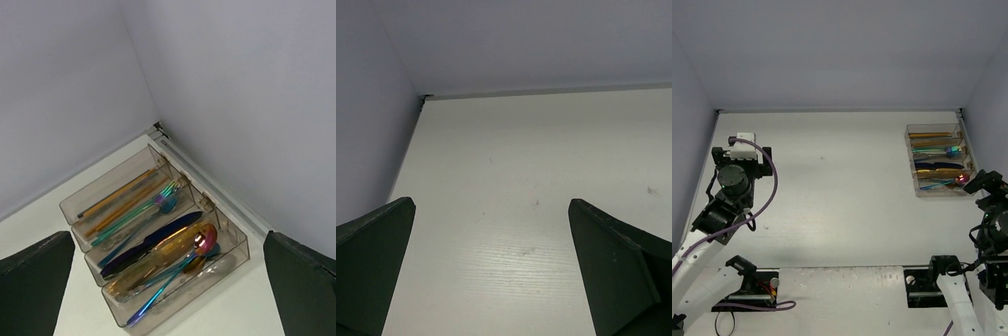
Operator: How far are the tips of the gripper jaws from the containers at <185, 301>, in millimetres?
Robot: I estimate 382mm.
